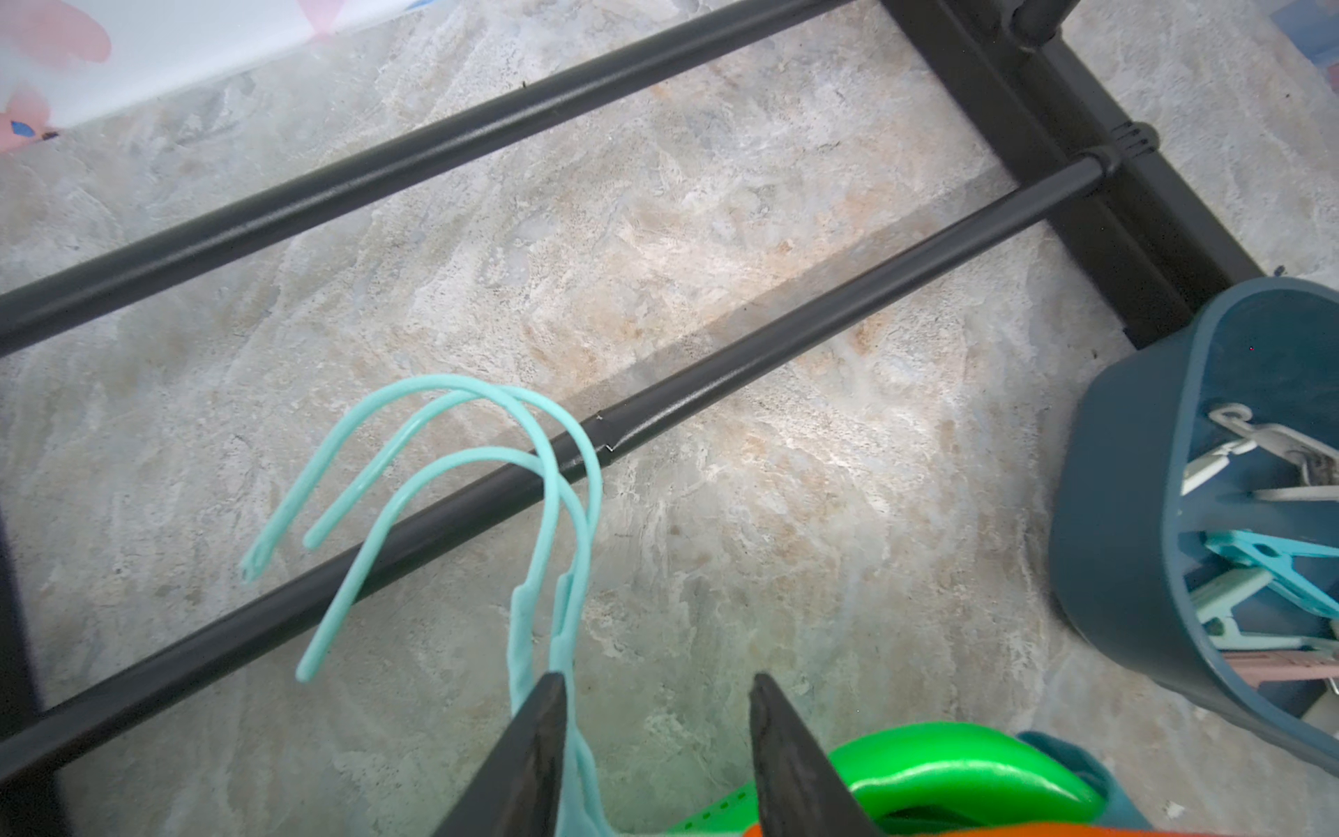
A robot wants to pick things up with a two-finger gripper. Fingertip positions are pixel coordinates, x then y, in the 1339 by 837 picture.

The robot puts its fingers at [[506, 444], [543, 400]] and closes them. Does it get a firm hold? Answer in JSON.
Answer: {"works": true}

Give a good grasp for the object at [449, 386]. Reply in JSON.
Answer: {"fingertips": [[487, 485], [606, 420]]}

